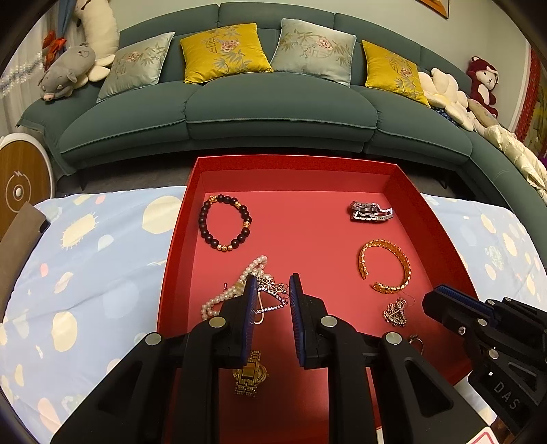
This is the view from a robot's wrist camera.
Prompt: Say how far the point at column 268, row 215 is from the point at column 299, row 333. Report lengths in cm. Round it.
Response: ~15 cm

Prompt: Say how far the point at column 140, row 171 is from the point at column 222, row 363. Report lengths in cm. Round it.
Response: ~113 cm

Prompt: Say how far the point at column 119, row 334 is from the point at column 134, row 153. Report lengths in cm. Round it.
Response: ~80 cm

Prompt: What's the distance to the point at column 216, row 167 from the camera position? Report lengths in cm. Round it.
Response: ~21 cm

